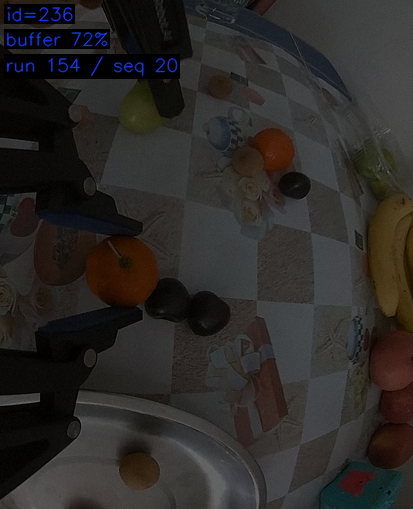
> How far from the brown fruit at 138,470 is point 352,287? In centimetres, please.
roughly 25.4 cm
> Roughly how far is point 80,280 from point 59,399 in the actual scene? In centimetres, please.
roughly 8.4 cm
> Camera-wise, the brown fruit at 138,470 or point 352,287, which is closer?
the brown fruit at 138,470
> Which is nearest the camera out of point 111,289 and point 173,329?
point 111,289
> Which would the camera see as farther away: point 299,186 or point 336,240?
point 336,240
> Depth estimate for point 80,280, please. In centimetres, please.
roughly 13.3 cm
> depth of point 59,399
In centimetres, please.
roughly 6.1 cm
